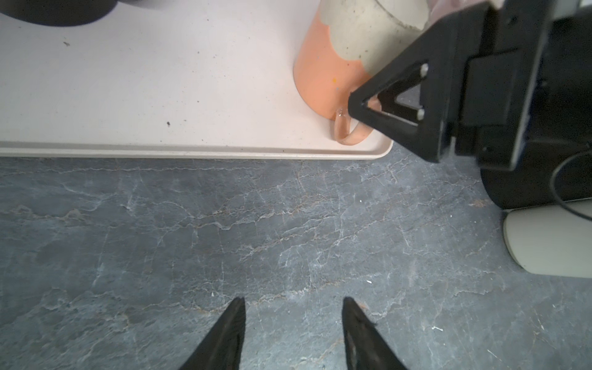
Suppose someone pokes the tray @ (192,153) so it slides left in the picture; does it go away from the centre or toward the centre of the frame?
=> away from the centre
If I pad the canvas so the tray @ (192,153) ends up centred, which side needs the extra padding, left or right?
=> left
